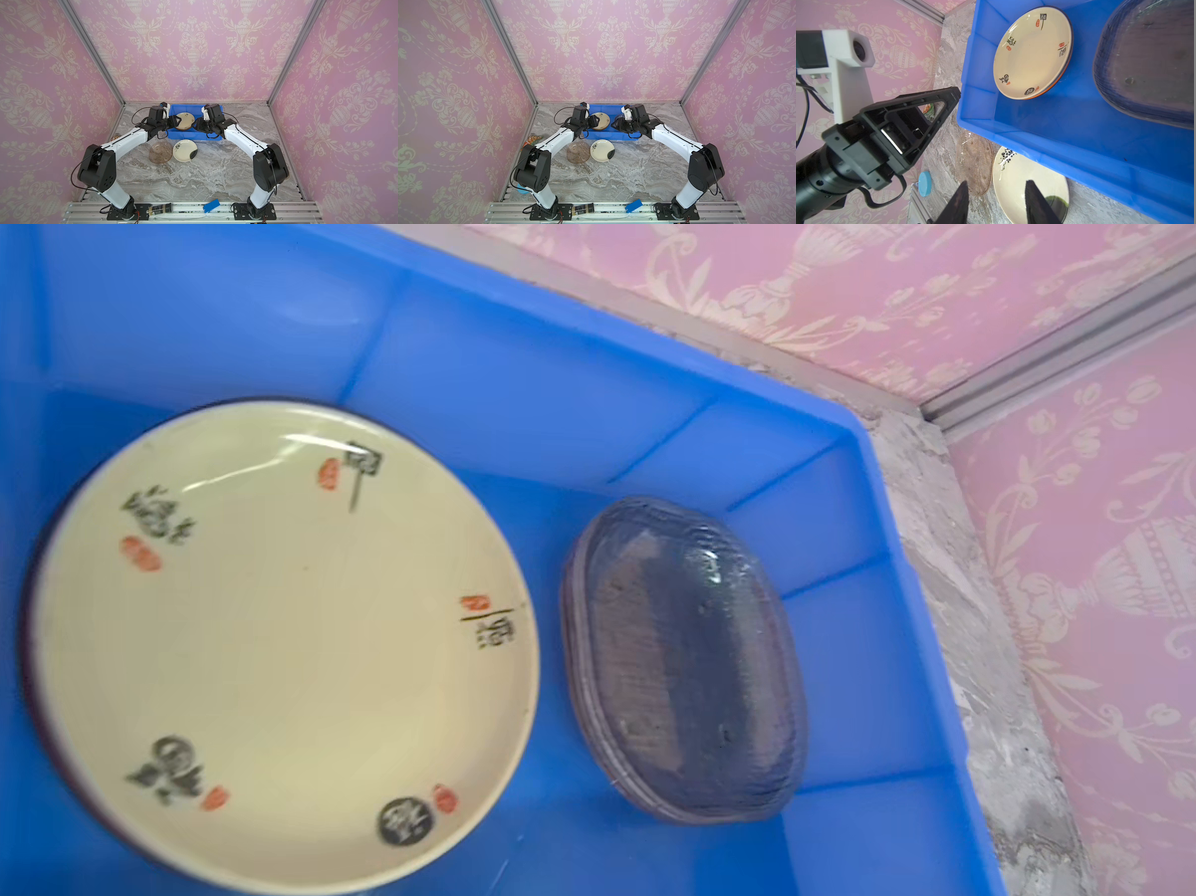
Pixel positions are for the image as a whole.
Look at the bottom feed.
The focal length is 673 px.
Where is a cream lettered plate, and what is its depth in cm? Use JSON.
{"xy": [287, 645], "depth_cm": 22.0}
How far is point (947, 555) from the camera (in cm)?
58.7
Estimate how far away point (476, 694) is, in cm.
24.2
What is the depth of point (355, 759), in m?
0.217
